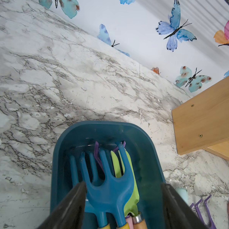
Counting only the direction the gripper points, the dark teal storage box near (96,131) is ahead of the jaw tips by 4.7 inches.
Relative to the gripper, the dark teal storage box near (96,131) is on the left.
